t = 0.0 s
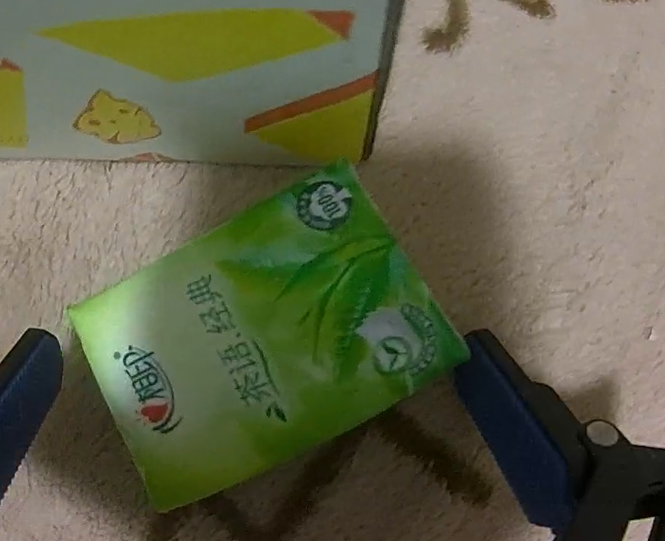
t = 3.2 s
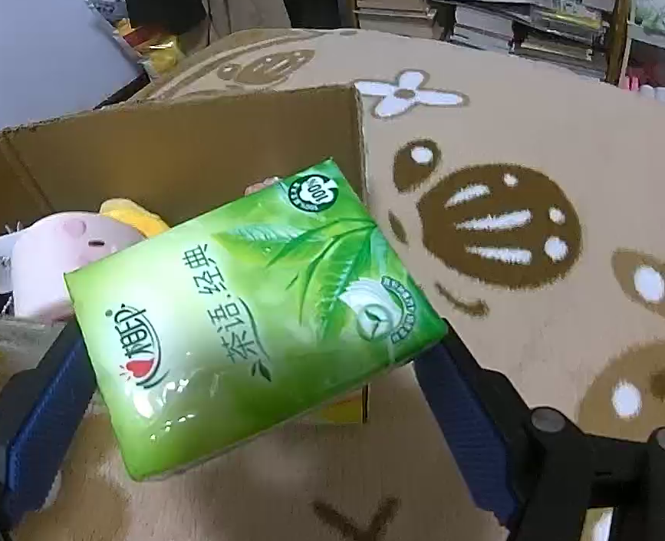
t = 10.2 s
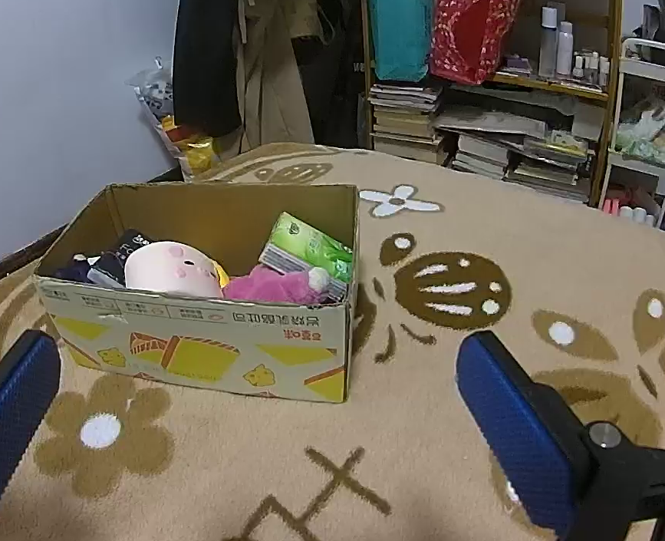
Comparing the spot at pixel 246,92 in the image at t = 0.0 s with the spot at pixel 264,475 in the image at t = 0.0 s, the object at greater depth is the spot at pixel 264,475 in the image at t = 0.0 s.
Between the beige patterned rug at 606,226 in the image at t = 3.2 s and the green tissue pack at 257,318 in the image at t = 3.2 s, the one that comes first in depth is the green tissue pack.
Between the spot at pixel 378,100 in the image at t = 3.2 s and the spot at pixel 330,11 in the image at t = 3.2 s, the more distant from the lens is the spot at pixel 330,11 in the image at t = 3.2 s.
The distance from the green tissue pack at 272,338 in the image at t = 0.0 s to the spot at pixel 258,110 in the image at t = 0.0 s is 5.0 cm.
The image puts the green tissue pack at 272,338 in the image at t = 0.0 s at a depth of 9.4 cm.
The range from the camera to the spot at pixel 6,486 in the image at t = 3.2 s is 6.0 cm.
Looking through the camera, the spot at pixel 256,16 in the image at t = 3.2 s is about 106.9 cm away.
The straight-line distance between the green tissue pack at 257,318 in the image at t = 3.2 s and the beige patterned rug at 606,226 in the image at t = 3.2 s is 30.2 cm.
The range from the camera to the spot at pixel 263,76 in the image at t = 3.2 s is 49.6 cm.
